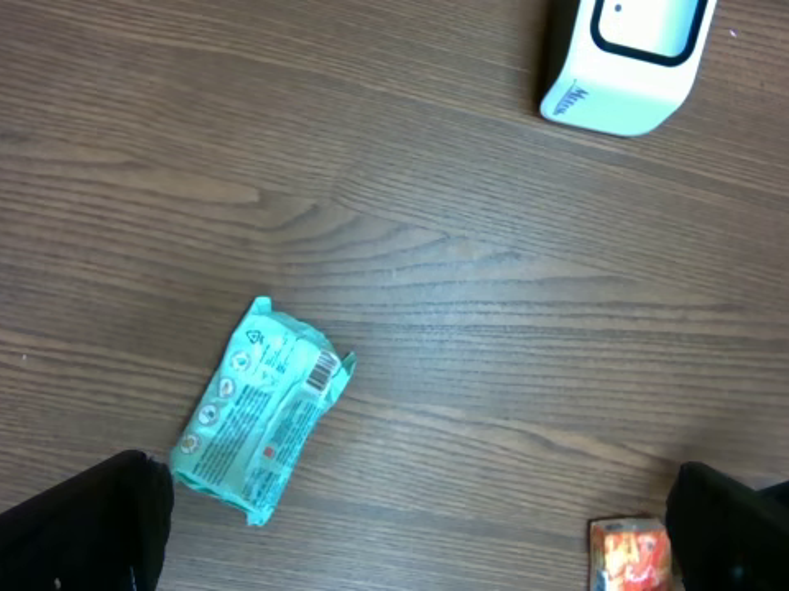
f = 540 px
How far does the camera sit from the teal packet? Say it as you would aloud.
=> thirty-three centimetres
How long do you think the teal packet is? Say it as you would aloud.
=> twelve centimetres
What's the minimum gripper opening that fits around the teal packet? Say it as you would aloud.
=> seven centimetres
